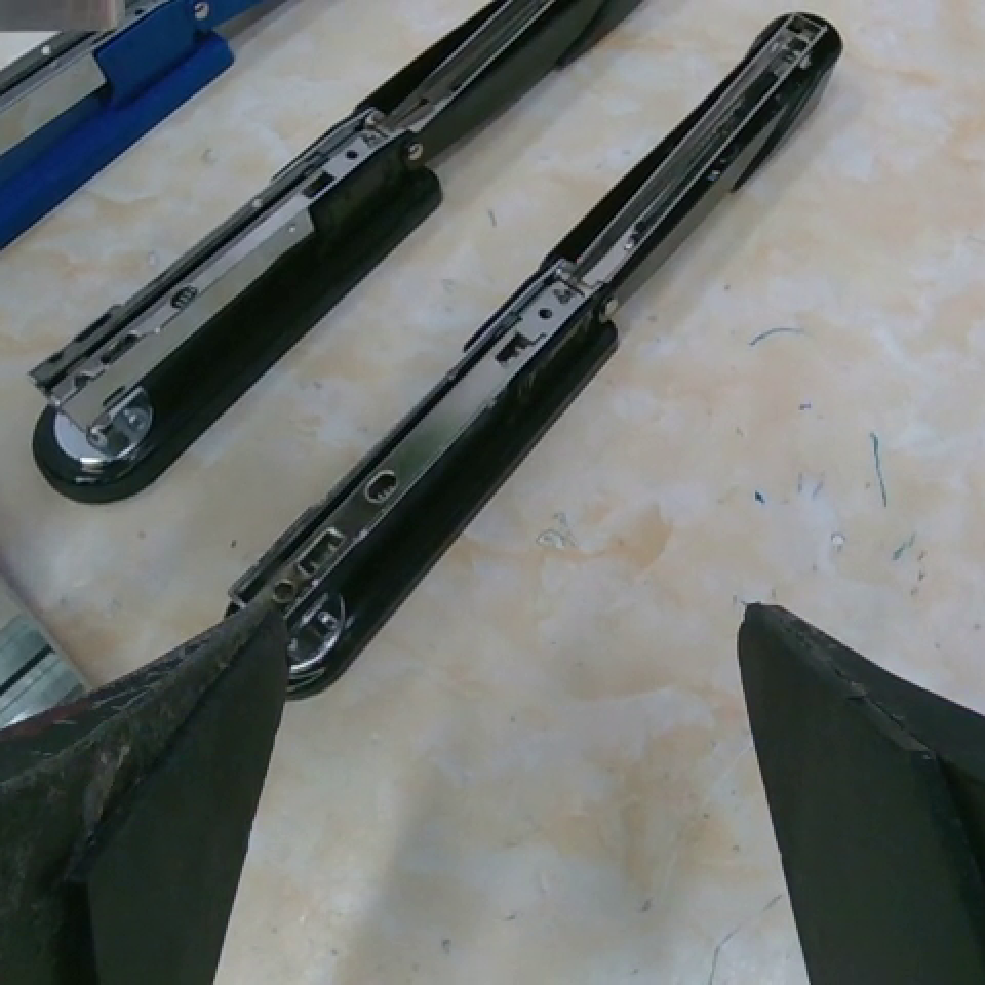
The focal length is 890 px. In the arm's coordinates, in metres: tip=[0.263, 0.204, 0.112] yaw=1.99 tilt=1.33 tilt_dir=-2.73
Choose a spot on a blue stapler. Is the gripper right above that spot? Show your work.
Blue stapler: at (19, 142)
Going straight down, the gripper lands at: (523, 738)
Offset right in the image ≈ -0.170 m
Offset up in the image ≈ 0.189 m
Image right, in the arm's axes = (cos(yaw), sin(yaw)) = (cos(1.99), sin(1.99)) = (-0.407, 0.913)
Image up, in the arm's axes = (-sin(yaw), cos(yaw)) = (-0.913, -0.407)
Move = offset right * image right + offset up * image up = -0.170 * (-0.407, 0.913) + 0.189 * (-0.913, -0.407) = (-0.103, -0.232) m
Goal = tip + move = (0.263, 0.204) + (-0.103, -0.232) = (0.160, -0.028) m
Length of the move = sqrt((-0.103)^2 + (-0.232)^2) = 0.254 m
Lined up (within 0.02 m)? 0.254 >= 0.02, so no
